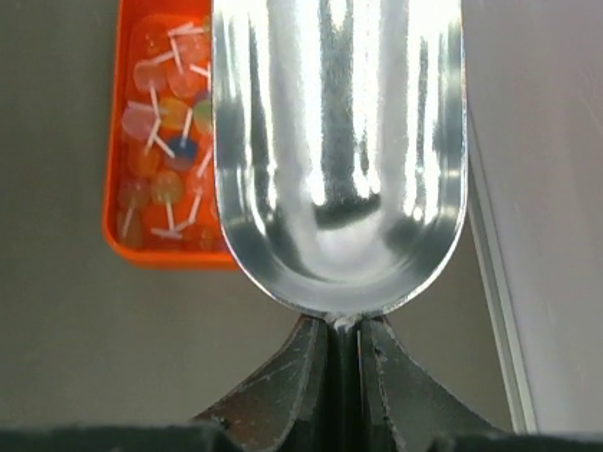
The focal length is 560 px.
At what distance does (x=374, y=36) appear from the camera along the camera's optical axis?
0.12 meters

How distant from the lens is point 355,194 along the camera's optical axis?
125 mm

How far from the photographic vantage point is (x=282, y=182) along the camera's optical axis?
5.03 inches

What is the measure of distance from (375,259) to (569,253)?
11.81 inches

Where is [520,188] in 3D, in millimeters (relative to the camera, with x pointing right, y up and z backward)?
(168, 29, -419)

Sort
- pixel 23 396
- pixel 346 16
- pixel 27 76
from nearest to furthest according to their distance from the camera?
pixel 346 16 < pixel 23 396 < pixel 27 76

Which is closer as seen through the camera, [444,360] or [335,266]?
[335,266]

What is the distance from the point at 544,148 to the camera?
1.269 ft

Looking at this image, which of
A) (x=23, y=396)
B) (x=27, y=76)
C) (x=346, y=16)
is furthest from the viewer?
(x=27, y=76)

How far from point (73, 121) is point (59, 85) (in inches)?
1.05

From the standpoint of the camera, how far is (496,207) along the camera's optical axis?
441 mm

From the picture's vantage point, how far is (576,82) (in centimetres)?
34.9

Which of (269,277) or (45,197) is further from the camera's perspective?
(45,197)

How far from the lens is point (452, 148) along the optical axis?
0.12m

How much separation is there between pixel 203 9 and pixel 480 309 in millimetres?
300

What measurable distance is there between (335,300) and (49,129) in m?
0.33

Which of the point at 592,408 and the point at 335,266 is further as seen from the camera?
the point at 592,408

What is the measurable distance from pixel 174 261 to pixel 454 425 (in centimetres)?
30.2

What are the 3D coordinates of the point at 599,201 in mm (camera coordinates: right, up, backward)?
(191, 16, -342)

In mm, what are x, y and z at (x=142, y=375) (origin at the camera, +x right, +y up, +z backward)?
(-103, -97, -376)

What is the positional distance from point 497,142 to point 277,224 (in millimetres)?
357

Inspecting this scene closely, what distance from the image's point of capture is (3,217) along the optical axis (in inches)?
14.91

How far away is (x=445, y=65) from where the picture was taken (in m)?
0.12
